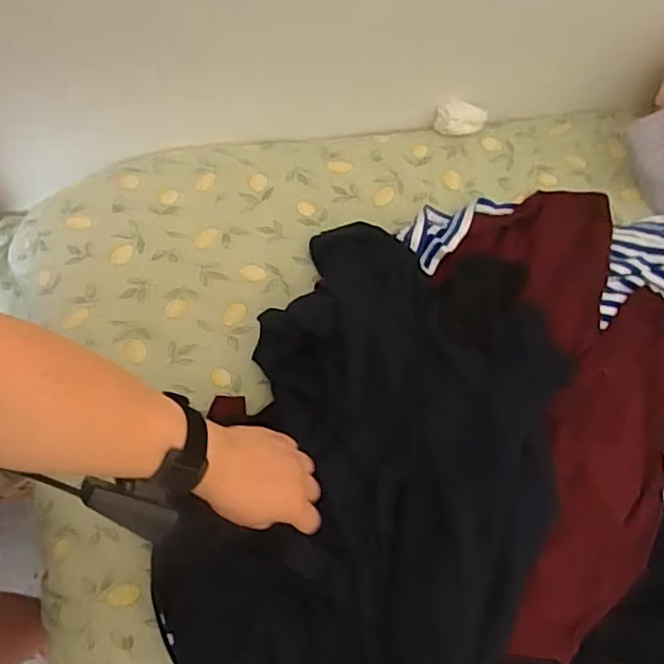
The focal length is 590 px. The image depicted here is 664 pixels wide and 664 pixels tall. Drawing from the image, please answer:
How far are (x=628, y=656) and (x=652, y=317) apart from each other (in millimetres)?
333

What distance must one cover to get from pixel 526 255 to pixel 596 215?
4.33 inches

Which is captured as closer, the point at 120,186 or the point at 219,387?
the point at 219,387

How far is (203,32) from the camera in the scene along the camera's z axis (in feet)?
1.755

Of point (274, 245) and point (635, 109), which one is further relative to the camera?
point (635, 109)

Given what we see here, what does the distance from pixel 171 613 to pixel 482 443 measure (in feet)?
1.032

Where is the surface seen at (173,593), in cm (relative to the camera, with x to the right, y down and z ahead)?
(-13.9, 23.0, 49.3)

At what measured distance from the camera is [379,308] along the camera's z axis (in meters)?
0.586

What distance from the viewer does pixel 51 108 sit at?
0.600 meters

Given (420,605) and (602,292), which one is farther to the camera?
(602,292)

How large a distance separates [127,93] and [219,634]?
0.521 m

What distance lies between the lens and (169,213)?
66.6cm

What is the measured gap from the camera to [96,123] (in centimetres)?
62.8

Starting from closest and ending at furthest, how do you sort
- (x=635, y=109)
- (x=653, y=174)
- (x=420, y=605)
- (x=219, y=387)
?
(x=420, y=605) < (x=219, y=387) < (x=653, y=174) < (x=635, y=109)

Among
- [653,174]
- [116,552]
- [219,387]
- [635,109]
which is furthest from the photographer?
[635,109]

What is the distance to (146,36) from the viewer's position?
1.736 feet

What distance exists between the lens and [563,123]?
777 millimetres

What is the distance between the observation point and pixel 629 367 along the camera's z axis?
0.619 m

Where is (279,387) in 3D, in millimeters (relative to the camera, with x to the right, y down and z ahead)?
(-52, 55, 574)

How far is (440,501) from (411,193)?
366mm

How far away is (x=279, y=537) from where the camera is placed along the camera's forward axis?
19.45 inches

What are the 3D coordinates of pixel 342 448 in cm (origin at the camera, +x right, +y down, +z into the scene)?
(0.9, 10.7, 53.6)

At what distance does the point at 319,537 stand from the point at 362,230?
0.323 metres
